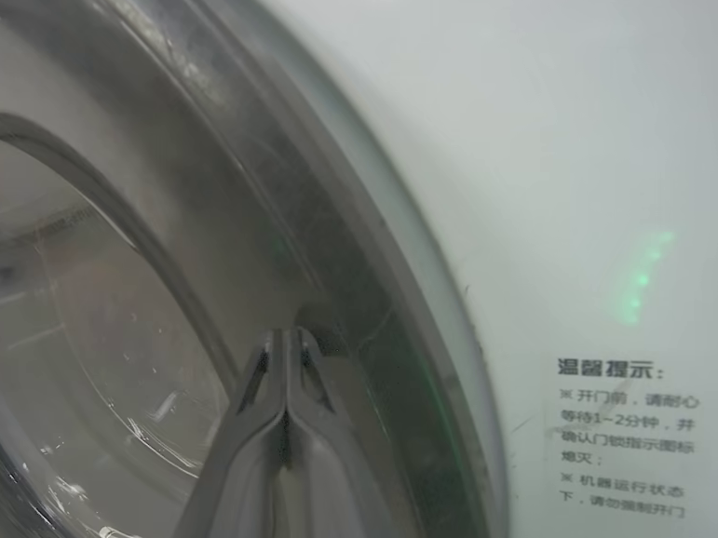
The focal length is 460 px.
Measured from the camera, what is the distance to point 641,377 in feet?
0.332

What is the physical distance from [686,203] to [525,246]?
0.088ft

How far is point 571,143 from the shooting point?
0.307 ft

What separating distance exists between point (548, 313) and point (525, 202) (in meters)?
0.024

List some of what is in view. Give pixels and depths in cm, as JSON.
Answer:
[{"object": "printed notice", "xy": [620, 437], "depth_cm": 10.6}]

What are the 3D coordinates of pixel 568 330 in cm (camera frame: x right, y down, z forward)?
(4.2, 1.3, 10.3)

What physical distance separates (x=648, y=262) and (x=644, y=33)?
40 millimetres

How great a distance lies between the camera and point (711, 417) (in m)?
0.099

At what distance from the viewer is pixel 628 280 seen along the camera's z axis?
9.7cm

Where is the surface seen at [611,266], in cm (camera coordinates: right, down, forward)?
(4.8, 0.0, 9.7)

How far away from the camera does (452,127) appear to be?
0.328 ft

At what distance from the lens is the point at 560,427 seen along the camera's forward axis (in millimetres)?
110

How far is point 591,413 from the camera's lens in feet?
0.350

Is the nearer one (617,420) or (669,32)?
(669,32)

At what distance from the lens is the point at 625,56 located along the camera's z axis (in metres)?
0.087

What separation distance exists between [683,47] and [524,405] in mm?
73
